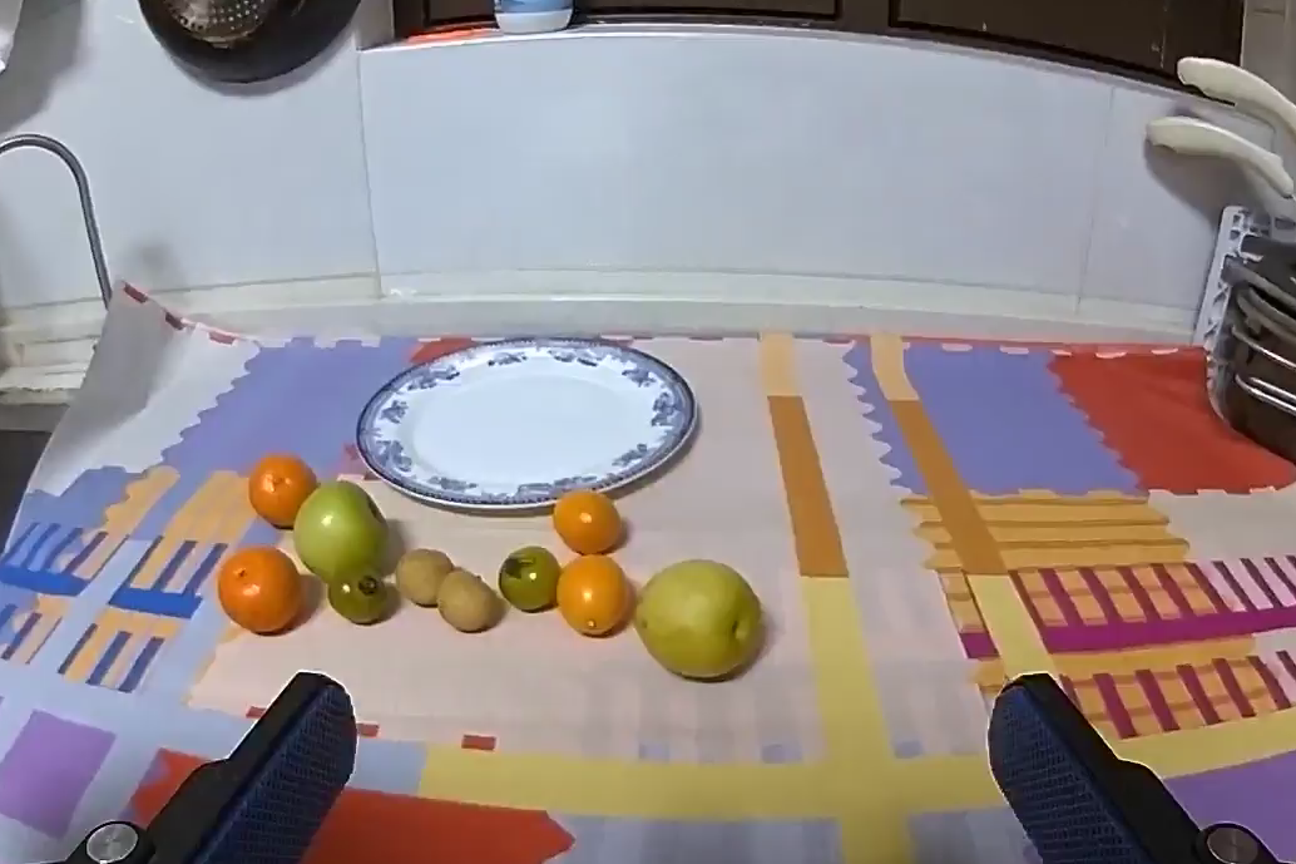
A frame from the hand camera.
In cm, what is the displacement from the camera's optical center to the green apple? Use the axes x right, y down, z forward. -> (-15.4, 3.7, 33.2)
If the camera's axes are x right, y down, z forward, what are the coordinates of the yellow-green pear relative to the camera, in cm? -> (1.0, 6.6, 29.1)
